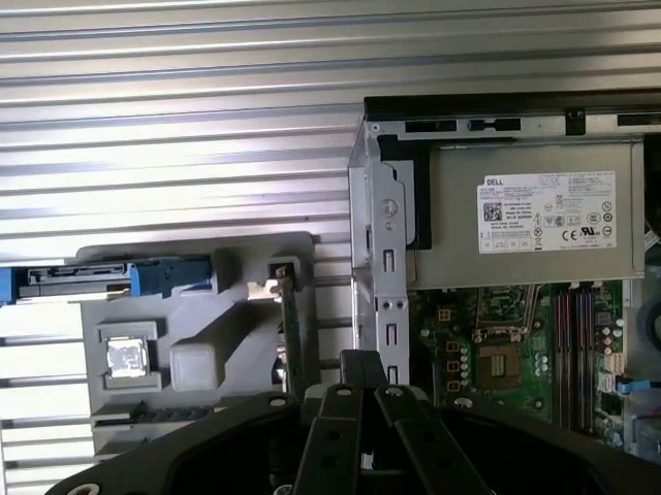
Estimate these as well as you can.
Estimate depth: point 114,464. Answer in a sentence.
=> It's about 8.1 centimeters away.
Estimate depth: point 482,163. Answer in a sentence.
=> It's about 22.2 centimeters away.
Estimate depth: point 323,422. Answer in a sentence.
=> It's about 9.5 centimeters away.
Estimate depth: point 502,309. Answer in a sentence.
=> It's about 37.0 centimeters away.
